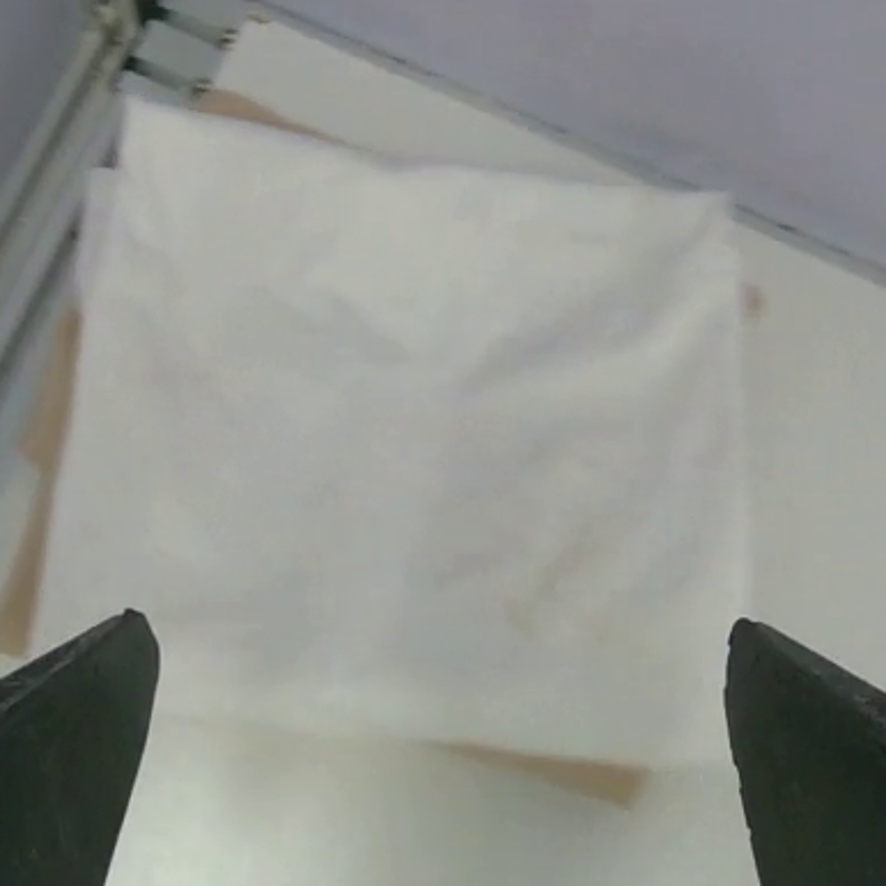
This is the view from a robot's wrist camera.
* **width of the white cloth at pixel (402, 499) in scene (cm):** 26.2
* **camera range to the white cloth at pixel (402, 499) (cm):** 37.7
